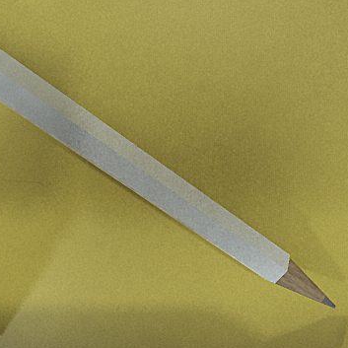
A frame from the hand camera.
* **the pencil located at (100, 145) z-depth:** 83 millimetres
* **camera-to-spot at (168, 115) distance:** 89 millimetres
* **the spot at (297, 315) or the spot at (70, 77) nearer camera:** the spot at (70, 77)
* **spatial distance the spot at (100, 114) to the pencil located at (100, 145):** 11 millimetres
* **the spot at (297, 315)–the spot at (70, 77) distance:** 91 millimetres
* **depth of the spot at (161, 135):** 91 millimetres
* **the spot at (228, 142) z-depth:** 91 millimetres
* **range to the spot at (156, 53):** 84 millimetres
